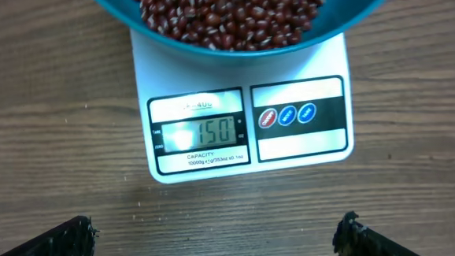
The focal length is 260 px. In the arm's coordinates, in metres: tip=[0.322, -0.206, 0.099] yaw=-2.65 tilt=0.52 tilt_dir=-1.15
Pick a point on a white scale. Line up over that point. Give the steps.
White scale: pixel (247, 116)
Going straight down, the gripper lands at: (211, 193)
Gap right in the image ≈ 0.025 m
Gap up in the image ≈ 0.057 m
Image right, in the arm's axes = (cos(yaw), sin(yaw)) = (cos(-2.65), sin(-2.65)) = (-0.882, -0.472)
Image up, in the arm's axes = (-sin(yaw), cos(yaw)) = (0.472, -0.882)
Move = gap right × image right + gap up × image up = 0.025 × (-0.882, -0.472) + 0.057 × (0.472, -0.882) = (0.005, -0.062) m
Target = tip + move = (0.322, -0.206) + (0.005, -0.062) = (0.327, -0.268) m
Length of the move = √(0.005² + (-0.062)²) = 0.062 m
Already lined up (within 0.02 m)? 0.062 ≥ 0.02, so no
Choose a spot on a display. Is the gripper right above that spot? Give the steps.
Display: pixel (200, 133)
Going straight down, the gripper lands at: (211, 193)
Gap right in the image ≈ -0.009 m
Gap up in the image ≈ 0.045 m
Image right, in the arm's axes = (cos(yaw), sin(yaw)) = (cos(-2.65), sin(-2.65)) = (-0.882, -0.472)
Image up, in the arm's axes = (-sin(yaw), cos(yaw)) = (0.472, -0.882)
Move = gap right × image right + gap up × image up = -0.009 × (-0.882, -0.472) + 0.045 × (0.472, -0.882) = (0.029, -0.035) m
Target = tip + move = (0.322, -0.206) + (0.029, -0.035) = (0.351, -0.241) m
Length of the move = √(0.029² + (-0.035)²) = 0.045 m
Lined up (within 0.02 m)? 0.045 ≥ 0.02, so no
